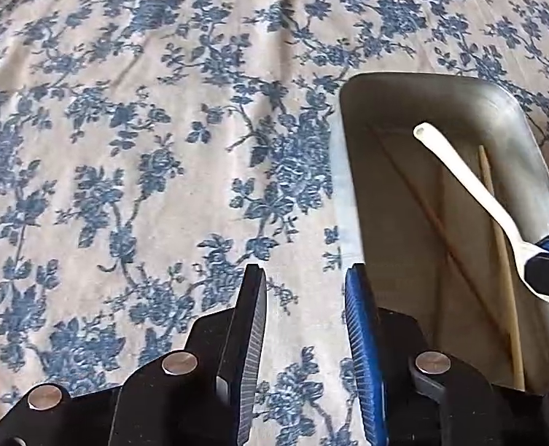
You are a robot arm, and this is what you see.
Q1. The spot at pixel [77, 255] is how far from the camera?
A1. Approx. 0.253 meters

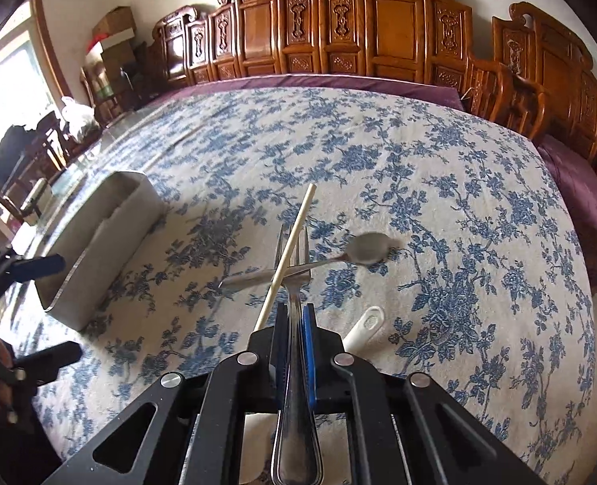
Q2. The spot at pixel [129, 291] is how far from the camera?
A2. Approx. 0.210 meters

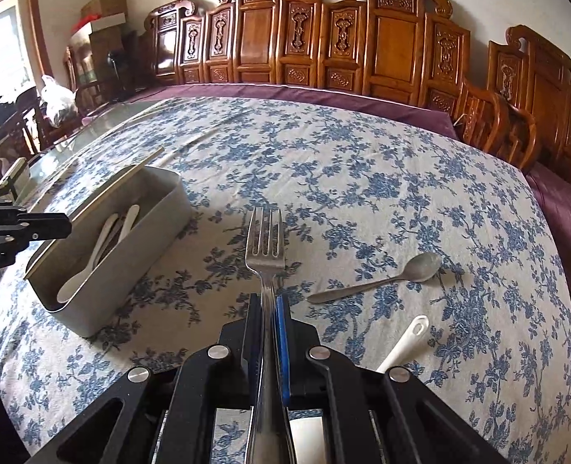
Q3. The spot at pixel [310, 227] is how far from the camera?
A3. Approx. 0.283 meters

